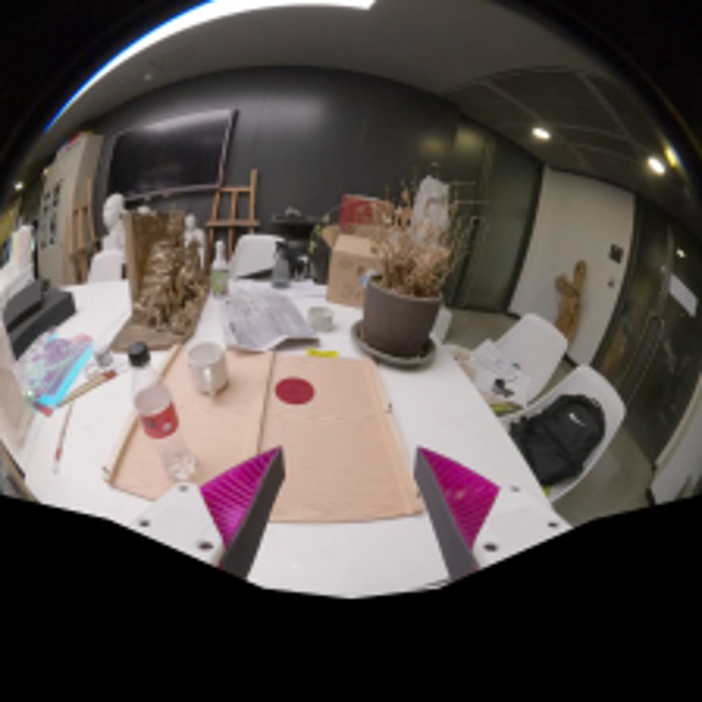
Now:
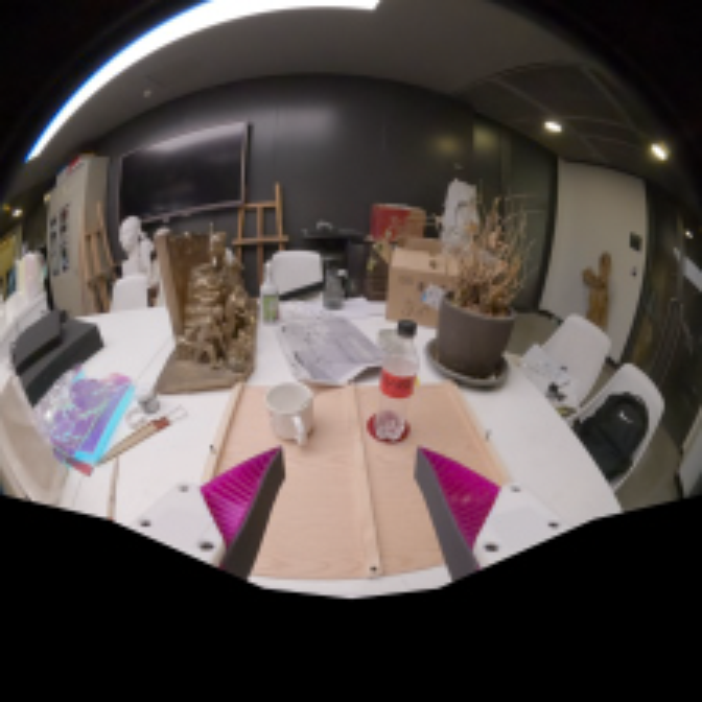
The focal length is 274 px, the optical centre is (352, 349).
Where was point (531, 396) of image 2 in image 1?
[456, 380]
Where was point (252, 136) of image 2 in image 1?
[237, 123]
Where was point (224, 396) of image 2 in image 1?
[162, 354]
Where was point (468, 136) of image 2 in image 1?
[451, 136]
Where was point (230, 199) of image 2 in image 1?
[208, 182]
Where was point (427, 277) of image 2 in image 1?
[366, 261]
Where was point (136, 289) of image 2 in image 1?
[111, 263]
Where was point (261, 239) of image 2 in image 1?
[233, 222]
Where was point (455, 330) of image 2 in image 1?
[376, 309]
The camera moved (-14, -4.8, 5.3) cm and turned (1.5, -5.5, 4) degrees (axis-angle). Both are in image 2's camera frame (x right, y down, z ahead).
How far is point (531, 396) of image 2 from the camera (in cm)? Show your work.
Match in image 1: (456, 380)
Lens distortion: too large to triangulate
Depth by eye ≈ 65.9 cm
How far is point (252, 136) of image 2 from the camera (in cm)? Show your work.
Match in image 1: (237, 123)
Lens distortion: too large to triangulate
Depth by eye ≈ 178.2 cm
